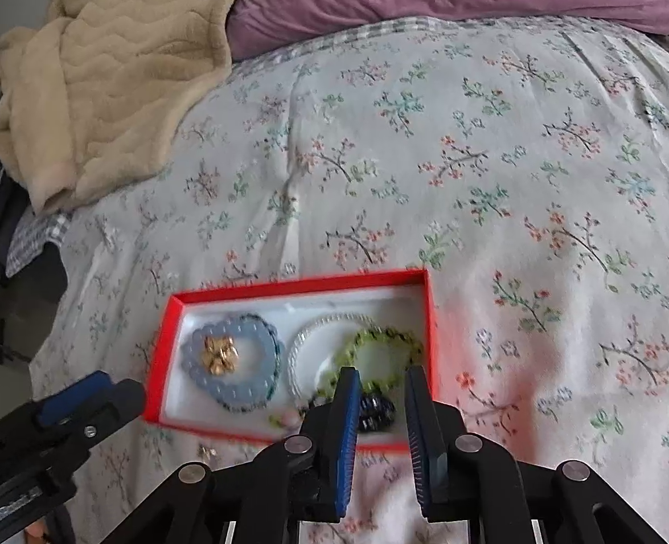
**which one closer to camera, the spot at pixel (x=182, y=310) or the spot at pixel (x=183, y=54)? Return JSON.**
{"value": "spot at pixel (x=182, y=310)"}

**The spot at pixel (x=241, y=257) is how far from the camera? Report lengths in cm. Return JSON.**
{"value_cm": 29.9}

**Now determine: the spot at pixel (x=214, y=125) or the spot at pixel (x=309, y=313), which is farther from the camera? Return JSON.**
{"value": "spot at pixel (x=214, y=125)"}

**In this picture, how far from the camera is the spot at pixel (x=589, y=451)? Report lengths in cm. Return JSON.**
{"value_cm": 13.6}

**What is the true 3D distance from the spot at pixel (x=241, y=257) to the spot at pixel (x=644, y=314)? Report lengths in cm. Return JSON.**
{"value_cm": 31.4}

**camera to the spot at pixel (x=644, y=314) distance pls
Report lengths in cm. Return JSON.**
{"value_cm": 16.1}

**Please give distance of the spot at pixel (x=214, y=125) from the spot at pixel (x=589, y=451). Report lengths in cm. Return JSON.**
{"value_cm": 47.7}

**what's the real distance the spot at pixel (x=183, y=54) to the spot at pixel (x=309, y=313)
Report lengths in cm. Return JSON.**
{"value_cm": 51.0}

